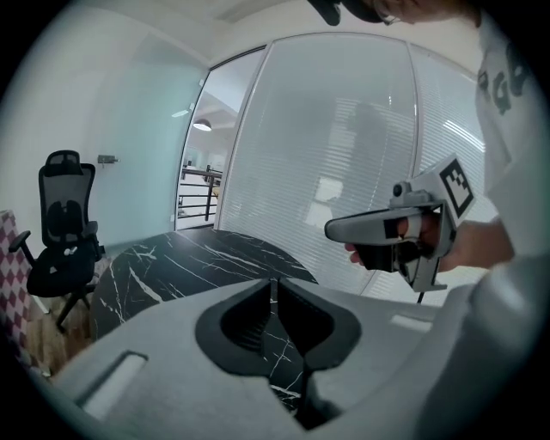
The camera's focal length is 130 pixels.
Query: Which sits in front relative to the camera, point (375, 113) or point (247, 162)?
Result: Point (375, 113).
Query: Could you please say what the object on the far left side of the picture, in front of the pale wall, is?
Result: It is a black office chair with armrests.
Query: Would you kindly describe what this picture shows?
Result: A fisheye view from a gripper shows an office with glass partitions, a dark table, a chair, and a person holding a gripper-like device with a square black-and-white marker.
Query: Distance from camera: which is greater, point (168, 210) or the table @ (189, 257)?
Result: Point (168, 210).
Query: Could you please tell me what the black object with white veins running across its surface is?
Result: A marble-patterned table
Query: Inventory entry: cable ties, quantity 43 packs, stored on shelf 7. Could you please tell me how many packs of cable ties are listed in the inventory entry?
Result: 43 packs
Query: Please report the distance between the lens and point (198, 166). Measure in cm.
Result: 222.9cm.
